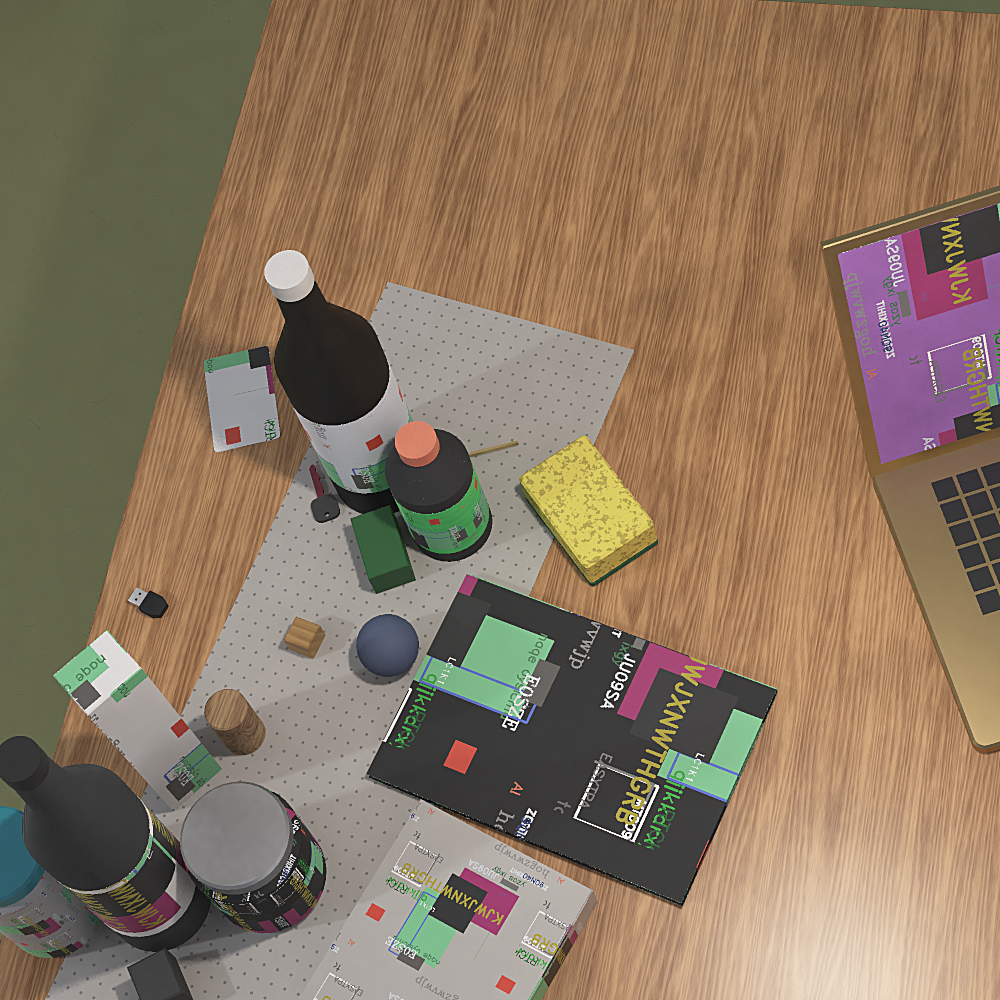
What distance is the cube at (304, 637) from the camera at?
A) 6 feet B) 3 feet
A
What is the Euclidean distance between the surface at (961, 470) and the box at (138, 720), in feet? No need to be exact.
2 feet
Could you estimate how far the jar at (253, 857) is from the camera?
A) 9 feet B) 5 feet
B
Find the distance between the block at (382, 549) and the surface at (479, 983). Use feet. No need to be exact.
1 foot
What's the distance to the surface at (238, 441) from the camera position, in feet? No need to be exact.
6 feet
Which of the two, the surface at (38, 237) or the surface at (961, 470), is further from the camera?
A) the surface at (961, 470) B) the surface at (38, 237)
B
